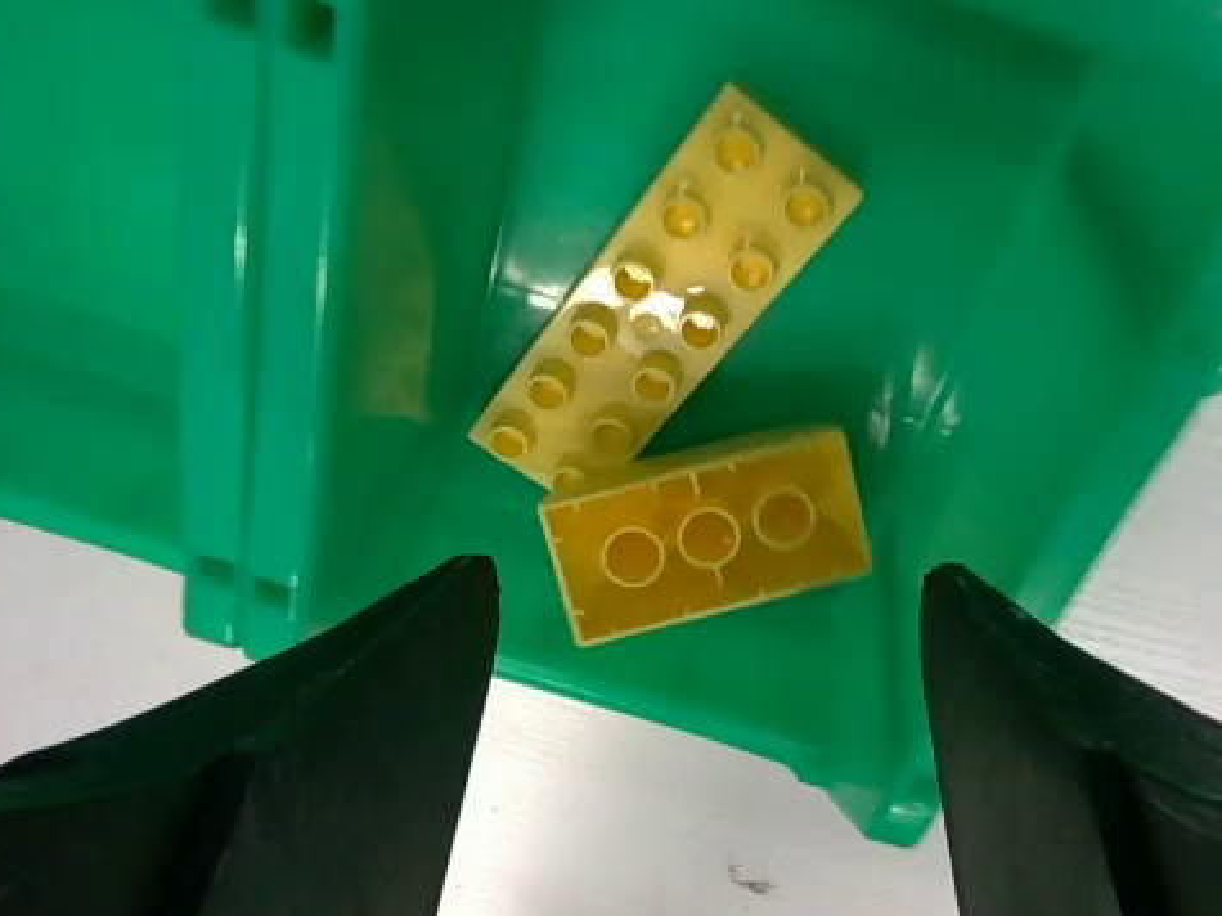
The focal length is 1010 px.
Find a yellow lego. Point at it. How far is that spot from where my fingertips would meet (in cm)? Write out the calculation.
Where the fingertips would meet: pixel (701, 583), depth: about 14.9 cm
Yellow lego: pixel (744, 201), depth: about 18.4 cm
Forward = object depth - fingertip depth = 18.4 - 14.9 = 3.5 cm
Right of the fingertips: about 0.7 cm
Down from the fingertips: about -6.6 cm
Straight-line distance = sqrt(forward^2 + right^2 + down^2) = sqrt(3.5^2 + 0.7^2 + (-6.6)^2) = 7.5 cm
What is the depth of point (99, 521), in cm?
20.6
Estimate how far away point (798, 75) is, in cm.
18.1
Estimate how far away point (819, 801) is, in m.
0.288
